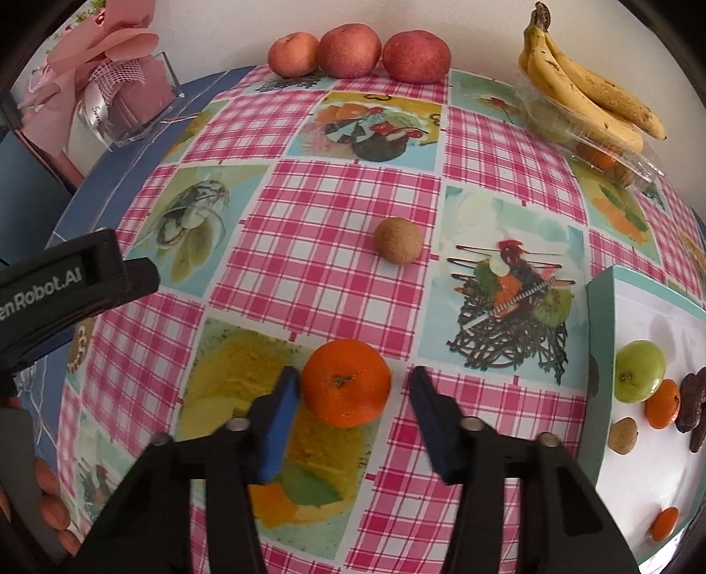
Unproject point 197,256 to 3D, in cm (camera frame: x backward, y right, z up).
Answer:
(-16.4, -10.6, 3.3)

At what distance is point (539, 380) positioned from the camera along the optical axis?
0.12 metres

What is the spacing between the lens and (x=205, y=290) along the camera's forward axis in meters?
0.15

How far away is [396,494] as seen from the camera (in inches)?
4.28

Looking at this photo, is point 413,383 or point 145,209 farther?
point 145,209

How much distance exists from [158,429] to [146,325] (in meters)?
0.07

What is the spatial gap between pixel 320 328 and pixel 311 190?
0.314ft

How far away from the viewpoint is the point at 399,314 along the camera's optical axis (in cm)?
13.9

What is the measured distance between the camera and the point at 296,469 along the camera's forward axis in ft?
0.38

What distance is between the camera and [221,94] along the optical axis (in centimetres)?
25.0

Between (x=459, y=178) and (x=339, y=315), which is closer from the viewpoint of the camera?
(x=339, y=315)

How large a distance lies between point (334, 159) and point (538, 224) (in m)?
0.15

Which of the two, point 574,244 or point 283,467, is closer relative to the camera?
point 283,467

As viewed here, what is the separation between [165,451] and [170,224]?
0.18 meters

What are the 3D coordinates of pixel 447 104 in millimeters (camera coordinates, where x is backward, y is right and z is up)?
(-202, 94, 195)

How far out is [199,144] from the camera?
0.690 feet

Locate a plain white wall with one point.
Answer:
(477,26)

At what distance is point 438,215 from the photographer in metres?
0.16
